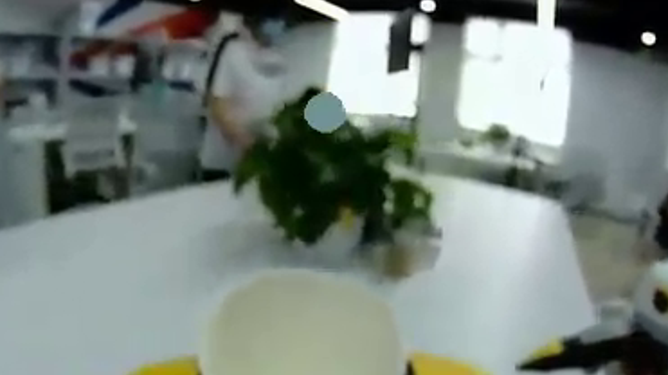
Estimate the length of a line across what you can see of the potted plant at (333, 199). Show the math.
Real size ≈ 23.4 cm
Endpoints: (312, 243), (366, 131)
Apparent size = √((366 − 312)² + (243 − 131)²) = 124 px
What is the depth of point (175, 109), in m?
4.680
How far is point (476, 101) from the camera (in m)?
5.064
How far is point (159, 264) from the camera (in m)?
0.703
